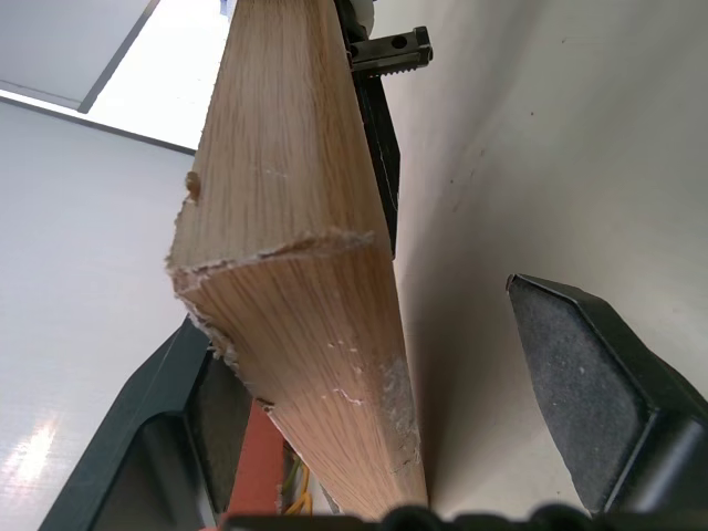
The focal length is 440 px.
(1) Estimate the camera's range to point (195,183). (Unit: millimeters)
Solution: about 70 mm
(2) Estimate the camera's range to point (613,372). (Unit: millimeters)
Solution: about 66 mm
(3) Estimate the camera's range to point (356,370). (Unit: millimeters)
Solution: about 74 mm
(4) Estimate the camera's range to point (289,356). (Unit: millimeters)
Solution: about 70 mm
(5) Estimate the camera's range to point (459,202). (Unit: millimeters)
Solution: about 218 mm
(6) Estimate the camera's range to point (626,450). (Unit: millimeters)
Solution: about 63 mm
